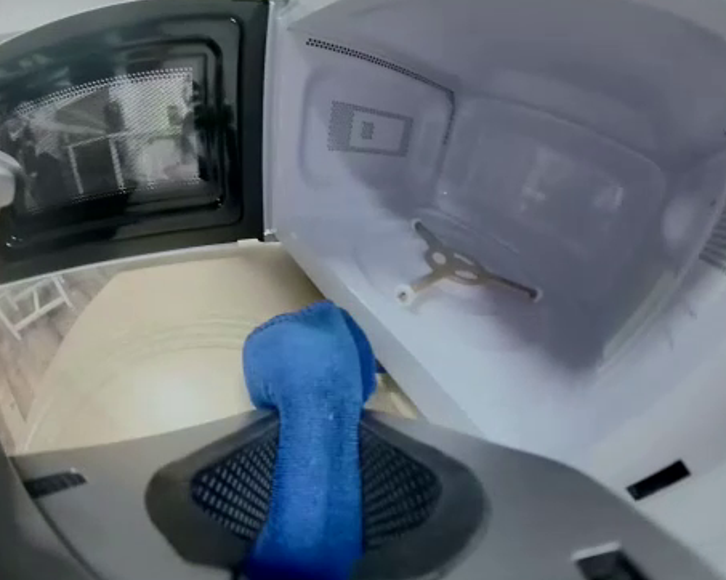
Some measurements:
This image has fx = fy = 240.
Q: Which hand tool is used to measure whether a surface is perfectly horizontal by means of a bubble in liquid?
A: A spirit level
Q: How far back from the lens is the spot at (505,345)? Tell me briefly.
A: Maybe 6.6 in.
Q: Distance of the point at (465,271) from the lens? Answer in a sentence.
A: The depth is 9.2 in.
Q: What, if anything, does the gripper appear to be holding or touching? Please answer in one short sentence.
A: The gripper appears to be holding or touching a blue fabric item.
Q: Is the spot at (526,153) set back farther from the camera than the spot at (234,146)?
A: Yes.
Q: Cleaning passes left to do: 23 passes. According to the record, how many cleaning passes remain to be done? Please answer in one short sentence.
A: There are 23 cleaning passes left to do.
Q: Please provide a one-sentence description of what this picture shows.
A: The picture shows an open microwave oven with a white interior, seen from above a grey gripper with a blue fabric item in front of it.
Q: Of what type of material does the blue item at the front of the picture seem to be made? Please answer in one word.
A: Fabric
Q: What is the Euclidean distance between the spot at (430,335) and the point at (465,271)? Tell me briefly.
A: Just about 4.2 in.
